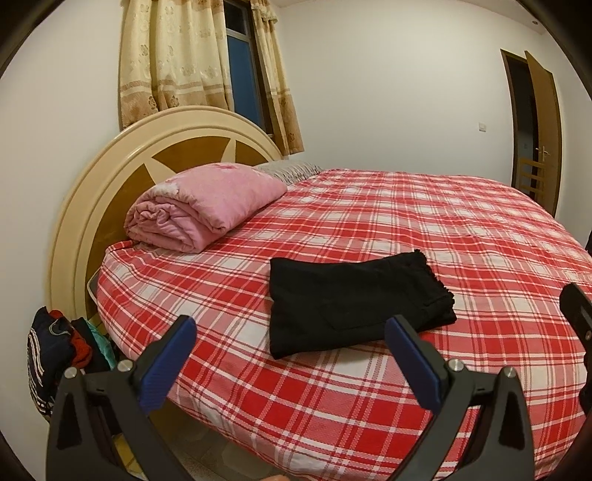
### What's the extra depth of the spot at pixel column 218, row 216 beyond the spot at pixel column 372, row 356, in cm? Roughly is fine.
30

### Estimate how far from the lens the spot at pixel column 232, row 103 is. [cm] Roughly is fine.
127

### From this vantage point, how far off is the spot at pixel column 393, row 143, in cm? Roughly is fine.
185

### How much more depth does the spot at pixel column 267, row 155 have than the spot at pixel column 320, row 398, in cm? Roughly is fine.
138

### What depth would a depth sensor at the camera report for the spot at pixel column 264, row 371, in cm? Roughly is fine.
29

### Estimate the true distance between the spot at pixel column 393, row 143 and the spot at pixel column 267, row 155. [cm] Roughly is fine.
124

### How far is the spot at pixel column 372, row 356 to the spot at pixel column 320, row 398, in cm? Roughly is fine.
9

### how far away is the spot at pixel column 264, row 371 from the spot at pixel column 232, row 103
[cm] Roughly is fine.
158

